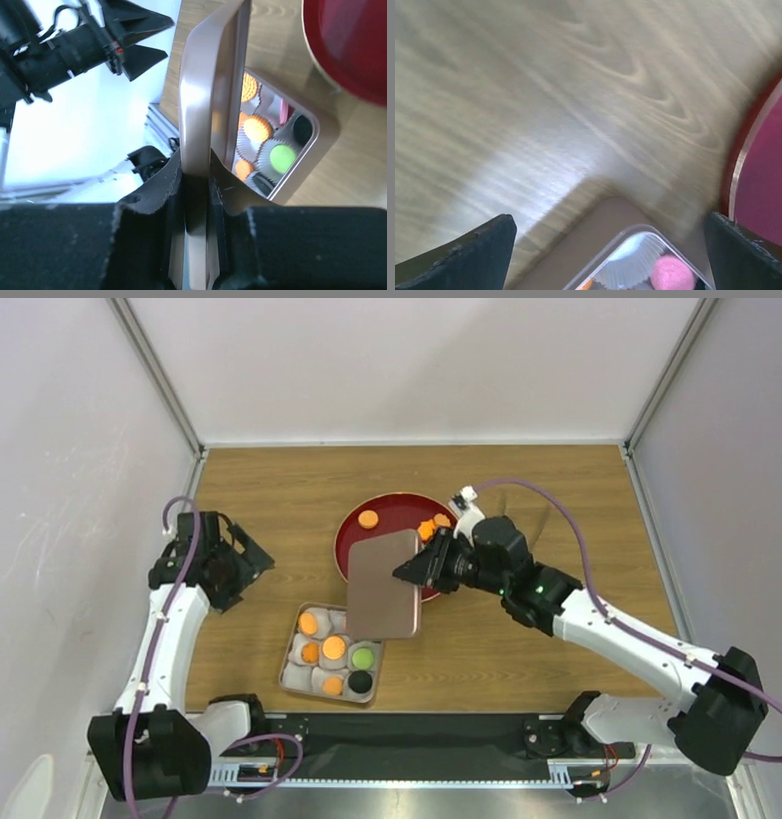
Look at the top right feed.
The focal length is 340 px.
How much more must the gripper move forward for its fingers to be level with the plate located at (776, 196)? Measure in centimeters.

13.8 centimeters.

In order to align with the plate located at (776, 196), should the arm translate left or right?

I'm going with right.

